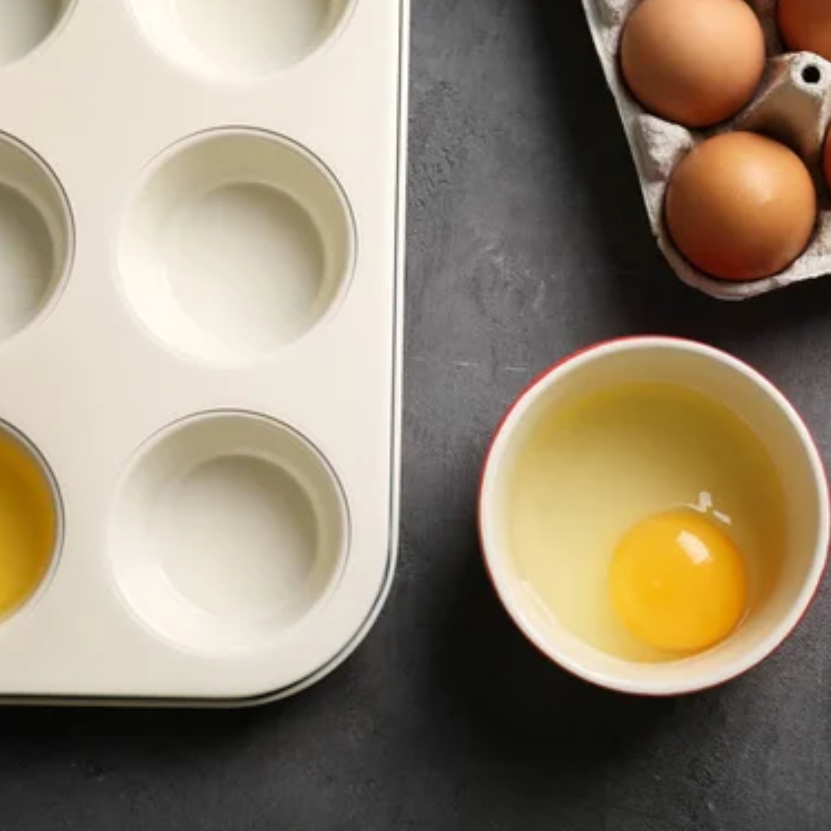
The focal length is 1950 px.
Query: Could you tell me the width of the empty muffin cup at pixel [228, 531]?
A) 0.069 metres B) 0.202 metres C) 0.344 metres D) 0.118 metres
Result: A
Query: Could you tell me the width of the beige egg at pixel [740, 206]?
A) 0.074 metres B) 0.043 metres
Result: B
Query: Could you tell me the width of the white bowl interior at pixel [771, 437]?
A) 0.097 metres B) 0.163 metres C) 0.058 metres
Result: A
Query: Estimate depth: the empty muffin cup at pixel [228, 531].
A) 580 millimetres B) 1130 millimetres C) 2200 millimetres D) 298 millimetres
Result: A
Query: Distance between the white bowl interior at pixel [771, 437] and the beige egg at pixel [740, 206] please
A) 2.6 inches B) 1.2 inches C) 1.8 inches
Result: A
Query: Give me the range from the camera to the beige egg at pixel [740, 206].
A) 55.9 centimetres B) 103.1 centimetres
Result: A
